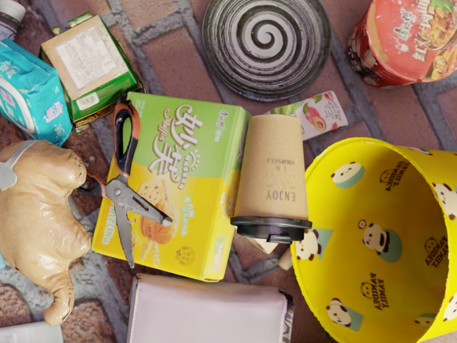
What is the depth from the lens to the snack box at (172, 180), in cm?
73.4
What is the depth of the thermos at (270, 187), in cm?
68.1
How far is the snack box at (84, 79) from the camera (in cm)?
74.8
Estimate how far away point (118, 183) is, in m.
0.709
